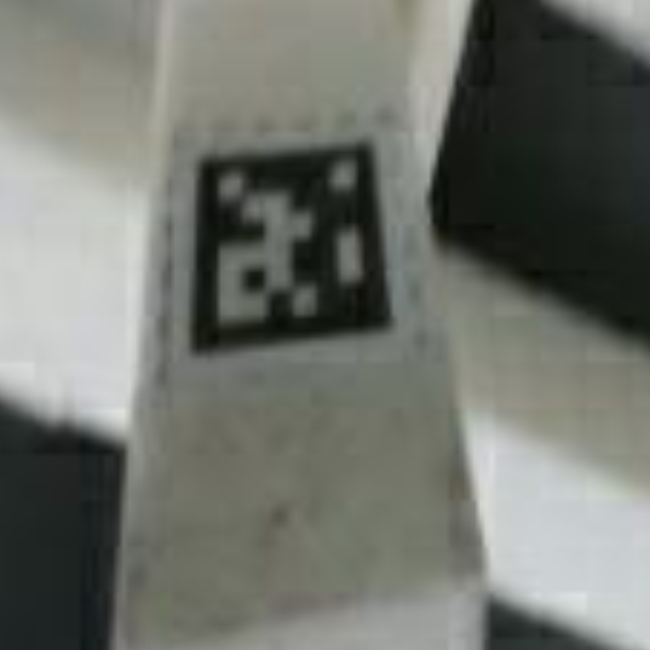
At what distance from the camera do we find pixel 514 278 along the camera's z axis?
7.15 inches

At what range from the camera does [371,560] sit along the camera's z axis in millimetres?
74

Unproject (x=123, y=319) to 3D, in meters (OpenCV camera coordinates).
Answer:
(-0.034, -0.001, 0.161)

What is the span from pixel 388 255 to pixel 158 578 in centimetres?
3.0

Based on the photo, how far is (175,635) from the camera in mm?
73

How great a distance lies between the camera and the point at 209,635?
7.2 cm

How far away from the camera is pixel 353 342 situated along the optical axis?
86 millimetres

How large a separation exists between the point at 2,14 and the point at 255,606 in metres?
0.109

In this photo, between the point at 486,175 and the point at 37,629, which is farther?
the point at 37,629

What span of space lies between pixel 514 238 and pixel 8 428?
0.110 meters

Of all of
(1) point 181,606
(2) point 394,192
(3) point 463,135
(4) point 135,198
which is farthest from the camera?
(3) point 463,135

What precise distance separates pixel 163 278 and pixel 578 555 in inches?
4.13

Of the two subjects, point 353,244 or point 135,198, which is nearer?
point 353,244

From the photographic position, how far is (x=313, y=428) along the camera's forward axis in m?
0.081

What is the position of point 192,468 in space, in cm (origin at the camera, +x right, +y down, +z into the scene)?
(-1.1, 0.7, 8.0)

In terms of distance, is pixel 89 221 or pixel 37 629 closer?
pixel 89 221

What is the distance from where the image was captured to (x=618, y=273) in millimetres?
183

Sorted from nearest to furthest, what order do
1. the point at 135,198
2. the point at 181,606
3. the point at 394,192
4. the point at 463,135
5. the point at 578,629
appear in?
the point at 181,606, the point at 394,192, the point at 135,198, the point at 463,135, the point at 578,629

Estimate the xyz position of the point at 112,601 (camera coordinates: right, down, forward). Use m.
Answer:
(-0.048, 0.036, 0.220)

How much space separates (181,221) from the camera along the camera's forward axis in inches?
3.80

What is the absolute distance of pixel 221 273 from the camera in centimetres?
9.2

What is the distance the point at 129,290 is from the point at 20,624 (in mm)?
86
